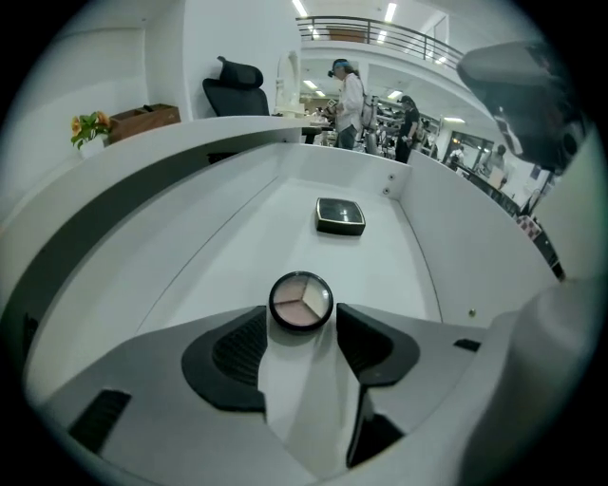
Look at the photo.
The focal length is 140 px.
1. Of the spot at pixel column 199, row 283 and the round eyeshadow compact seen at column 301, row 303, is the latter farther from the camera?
no
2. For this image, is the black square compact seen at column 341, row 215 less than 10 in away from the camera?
yes
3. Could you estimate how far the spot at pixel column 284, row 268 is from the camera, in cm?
14.5 cm
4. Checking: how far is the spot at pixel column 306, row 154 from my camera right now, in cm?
27.5 cm
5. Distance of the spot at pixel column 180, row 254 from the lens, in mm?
124 mm
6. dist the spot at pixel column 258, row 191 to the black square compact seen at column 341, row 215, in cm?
16.4 cm
